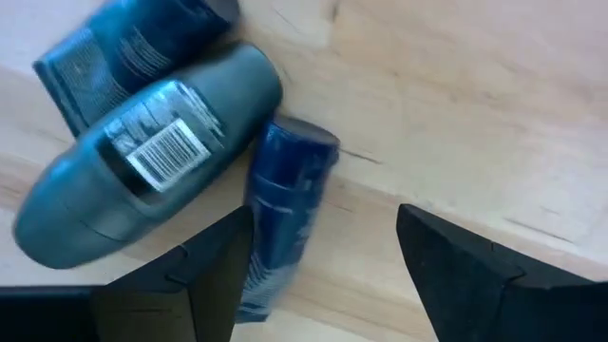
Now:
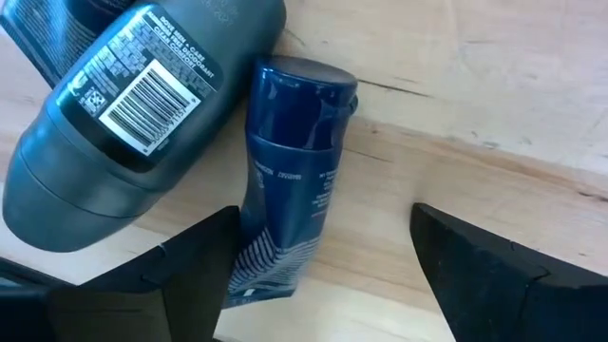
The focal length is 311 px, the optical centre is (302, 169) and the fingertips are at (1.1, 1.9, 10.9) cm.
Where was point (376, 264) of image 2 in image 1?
[340, 299]
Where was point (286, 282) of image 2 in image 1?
[264, 305]
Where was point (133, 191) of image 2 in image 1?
[137, 219]
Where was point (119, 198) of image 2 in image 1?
[124, 223]
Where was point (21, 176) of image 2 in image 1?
[46, 197]
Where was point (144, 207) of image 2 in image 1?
[140, 234]
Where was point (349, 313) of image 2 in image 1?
out of view
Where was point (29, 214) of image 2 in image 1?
[43, 230]
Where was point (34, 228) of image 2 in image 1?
[43, 243]
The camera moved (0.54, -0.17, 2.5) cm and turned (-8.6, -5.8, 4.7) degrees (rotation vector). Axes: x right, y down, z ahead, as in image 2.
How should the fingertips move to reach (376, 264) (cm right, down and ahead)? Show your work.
Match in image 1: (340, 299)
Lens distortion: small
Without the rotation = (340, 299) rotated by (8.6, 5.8, -4.7) degrees = (378, 244)
Parallax in y = 244 − 264 = -20 px
Pixels from centre = 244 − 169 = 75 px
Depth = (focal length × move down − pixels from centre × move ahead) / parallax = (311 × (-0.17) − 75 × 2.5) / (-20) = (-52.87 − 187.5) / (-20) = -240.37 / (-20) = 12.0 cm
Right of the camera = (x − centre x) × depth / focal length = (376 − 302) × 12.0 / 311 = 2.9 cm
Down from the camera = (y − centre y) × depth / focal length = (264 − 169) × 12.0 / 311 = 3.7 cm
From the fingertips = (right, down, depth) − fingertips = (2.9, 3.7, 12.0) − (1.1, 1.9, 10.9) = (1.8, 1.8, 1.1) cm
Between the fingers? no
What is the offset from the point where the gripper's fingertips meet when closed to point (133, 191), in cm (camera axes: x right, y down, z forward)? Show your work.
Match in image 1: (137, 219)
Lens distortion: small
Without the rotation = (137, 219) rotated by (8.6, 5.8, -4.7) degrees = (180, 182)
Parallax in x = 180 − 133 = 47 px
Pixels from centre = 180 − 302 = -122 px
Depth = (focal length × move right − pixels from centre × move ahead) / parallax = (311 × 0.54 − (-122) × 2.5) / 47 = (167.94 − (-305)) / 47 = 472.94 / 47 = 10.1 cm
Right of the camera = (x − centre x) × depth / focal length = (133 − 302) × 10.1 / 311 = -5.5 cm
Down from the camera = (y − centre y) × depth / focal length = (191 − 169) × 10.1 / 311 = 0.7 cm
From the fingertips = (right, down, depth) − fingertips = (-5.5, 0.7, 10.1) − (1.1, 1.9, 10.9) = (-6.6, -1.2, -0.8) cm
Between the fingers? no
